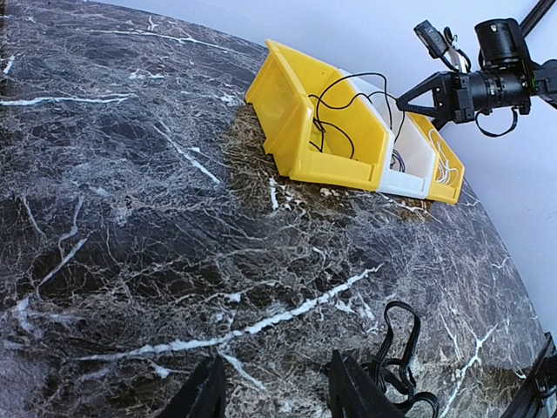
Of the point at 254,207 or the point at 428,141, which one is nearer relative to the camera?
the point at 254,207

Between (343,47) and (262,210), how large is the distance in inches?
20.95

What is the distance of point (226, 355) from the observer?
168 mm

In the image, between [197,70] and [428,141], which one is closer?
[197,70]

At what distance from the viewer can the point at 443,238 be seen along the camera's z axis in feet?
1.346

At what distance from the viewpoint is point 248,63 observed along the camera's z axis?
0.436 meters

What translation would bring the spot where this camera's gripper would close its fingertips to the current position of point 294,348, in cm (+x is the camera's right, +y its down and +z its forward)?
(1.4, 4.2, 10.0)

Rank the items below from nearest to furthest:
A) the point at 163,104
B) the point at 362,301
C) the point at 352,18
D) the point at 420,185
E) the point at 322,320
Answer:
the point at 322,320 → the point at 362,301 → the point at 163,104 → the point at 420,185 → the point at 352,18

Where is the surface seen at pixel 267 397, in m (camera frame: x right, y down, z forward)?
(-0.002, 0.117, 0.162)

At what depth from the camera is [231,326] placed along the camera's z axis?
182 millimetres

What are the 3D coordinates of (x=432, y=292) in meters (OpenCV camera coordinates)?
(0.193, 0.098, 0.312)

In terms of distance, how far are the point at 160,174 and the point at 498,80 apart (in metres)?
0.435

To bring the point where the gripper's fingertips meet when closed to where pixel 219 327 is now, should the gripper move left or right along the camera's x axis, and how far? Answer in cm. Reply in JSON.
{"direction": "left", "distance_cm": 3.5}

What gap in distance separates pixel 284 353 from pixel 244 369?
0.032 metres

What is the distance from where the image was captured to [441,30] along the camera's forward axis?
22.92 inches

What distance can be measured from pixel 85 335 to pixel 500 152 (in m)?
0.978

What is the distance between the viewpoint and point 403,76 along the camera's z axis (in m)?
0.697

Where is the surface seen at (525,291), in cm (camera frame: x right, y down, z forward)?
(60.6, 19.3, 51.4)

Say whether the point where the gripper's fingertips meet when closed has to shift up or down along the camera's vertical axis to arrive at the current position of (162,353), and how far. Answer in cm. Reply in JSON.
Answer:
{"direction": "down", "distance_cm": 2.8}

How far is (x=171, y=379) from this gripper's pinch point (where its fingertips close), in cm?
8.8

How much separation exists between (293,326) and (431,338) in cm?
17.2

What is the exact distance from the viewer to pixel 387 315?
0.254 metres

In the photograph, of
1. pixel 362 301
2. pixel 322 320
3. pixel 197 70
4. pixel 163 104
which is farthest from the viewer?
pixel 197 70

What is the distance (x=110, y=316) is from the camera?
148 mm

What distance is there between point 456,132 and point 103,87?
0.963 metres

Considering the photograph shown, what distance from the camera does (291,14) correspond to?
1.681 ft

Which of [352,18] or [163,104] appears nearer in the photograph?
[163,104]
